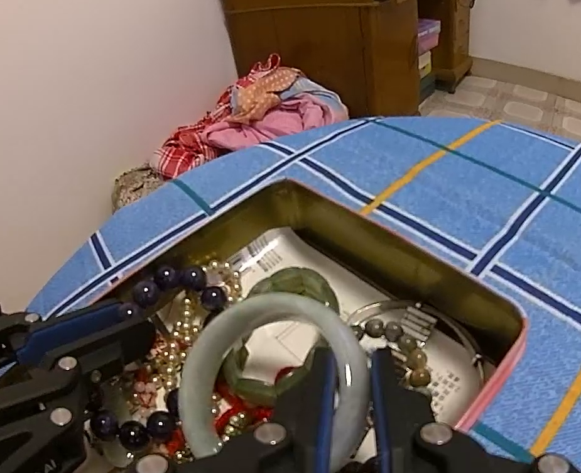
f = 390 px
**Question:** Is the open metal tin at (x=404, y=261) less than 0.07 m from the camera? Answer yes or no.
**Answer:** no

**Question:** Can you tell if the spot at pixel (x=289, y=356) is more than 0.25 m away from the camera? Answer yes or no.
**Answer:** no

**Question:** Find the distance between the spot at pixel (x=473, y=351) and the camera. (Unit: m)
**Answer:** Roughly 0.148 m.

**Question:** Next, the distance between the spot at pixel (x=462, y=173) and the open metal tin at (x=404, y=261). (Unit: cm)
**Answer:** It comes to 11.3 cm.

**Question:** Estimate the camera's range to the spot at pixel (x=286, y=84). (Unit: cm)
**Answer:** I'd say 111.1 cm.

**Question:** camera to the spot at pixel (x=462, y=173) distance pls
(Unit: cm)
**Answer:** It's roughly 23.7 cm from the lens.

